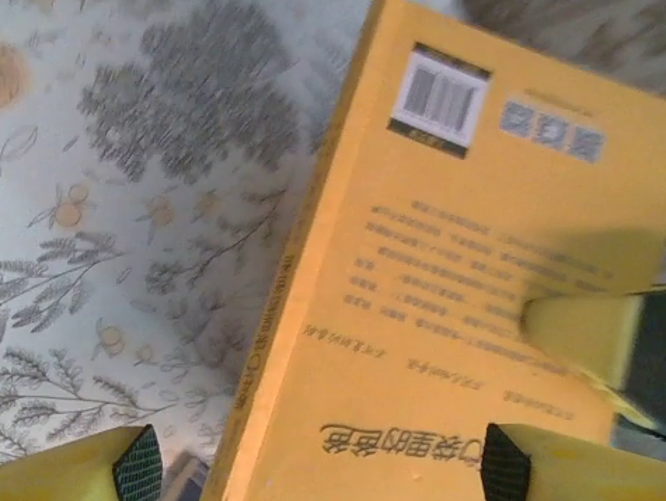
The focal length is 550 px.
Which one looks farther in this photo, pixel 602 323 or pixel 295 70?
pixel 295 70

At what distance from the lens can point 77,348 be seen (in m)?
0.243

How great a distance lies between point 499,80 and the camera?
223mm

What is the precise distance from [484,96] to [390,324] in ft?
0.325

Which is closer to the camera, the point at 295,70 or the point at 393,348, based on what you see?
the point at 393,348

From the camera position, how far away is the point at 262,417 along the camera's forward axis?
7.46 inches

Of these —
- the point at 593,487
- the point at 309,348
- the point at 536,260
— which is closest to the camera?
the point at 593,487

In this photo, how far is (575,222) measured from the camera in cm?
22.3

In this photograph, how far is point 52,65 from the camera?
247 millimetres

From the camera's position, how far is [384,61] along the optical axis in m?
0.211

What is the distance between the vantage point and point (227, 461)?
0.613ft

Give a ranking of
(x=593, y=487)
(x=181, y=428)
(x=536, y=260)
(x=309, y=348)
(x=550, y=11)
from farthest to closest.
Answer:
1. (x=550, y=11)
2. (x=181, y=428)
3. (x=536, y=260)
4. (x=309, y=348)
5. (x=593, y=487)

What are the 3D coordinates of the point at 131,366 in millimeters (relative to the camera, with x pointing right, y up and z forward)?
(-98, -57, 261)

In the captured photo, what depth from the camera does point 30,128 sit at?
0.237 m

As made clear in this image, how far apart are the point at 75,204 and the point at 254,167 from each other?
11.2 centimetres

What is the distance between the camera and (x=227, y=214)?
1.022 feet

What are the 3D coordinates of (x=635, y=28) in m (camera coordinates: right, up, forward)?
(0.283, 0.207, 0.517)

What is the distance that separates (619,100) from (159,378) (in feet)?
0.804

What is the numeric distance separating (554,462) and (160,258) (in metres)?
0.236

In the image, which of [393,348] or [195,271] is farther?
[195,271]

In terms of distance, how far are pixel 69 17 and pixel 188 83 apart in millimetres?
67

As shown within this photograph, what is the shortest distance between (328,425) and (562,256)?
11.4cm

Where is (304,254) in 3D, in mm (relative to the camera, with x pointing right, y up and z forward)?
(-10, -2, 196)
